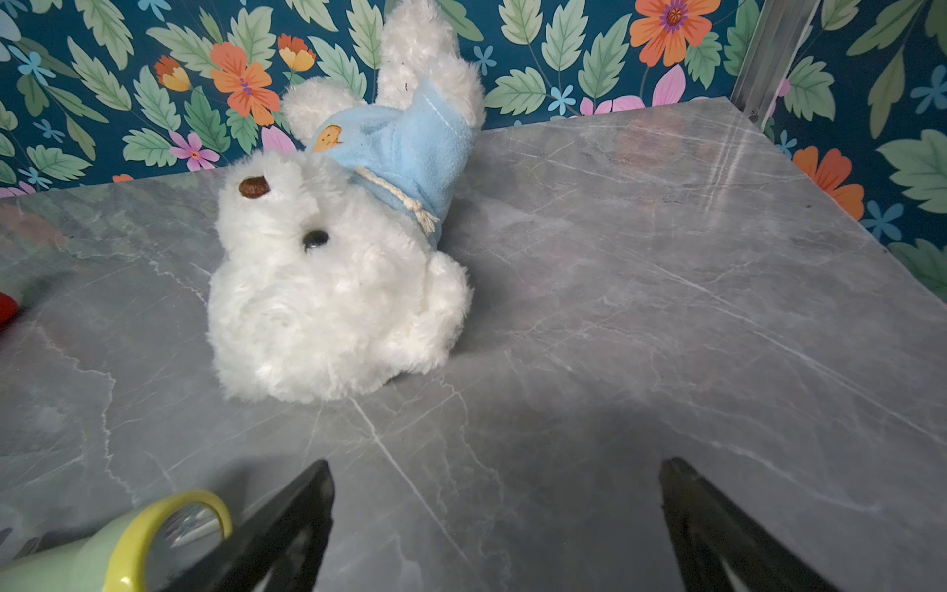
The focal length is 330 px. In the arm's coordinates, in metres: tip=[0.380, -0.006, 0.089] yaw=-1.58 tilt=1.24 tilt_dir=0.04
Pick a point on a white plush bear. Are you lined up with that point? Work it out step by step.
White plush bear: pixel (340, 303)
Going straight down, the gripper lands at: (514, 534)
Offset right in the picture ≈ -0.068 m
Offset up in the picture ≈ 0.066 m
Picture right, in the arm's axes = (cos(yaw), sin(yaw)) = (cos(-1.58), sin(-1.58)) = (-0.009, -1.000)
Picture up, in the arm's axes = (-sin(yaw), cos(yaw)) = (1.000, -0.009)
Move = offset right × picture right + offset up × picture up = -0.068 × (-0.009, -1.000) + 0.066 × (1.000, -0.009) = (0.067, 0.067) m
Goal = tip + move = (0.380, -0.006) + (0.067, 0.067) = (0.447, 0.061) m
Length of the move = √(0.067² + 0.067²) = 0.095 m
Lined up (within 0.02 m)? 0.095 ≥ 0.02, so no
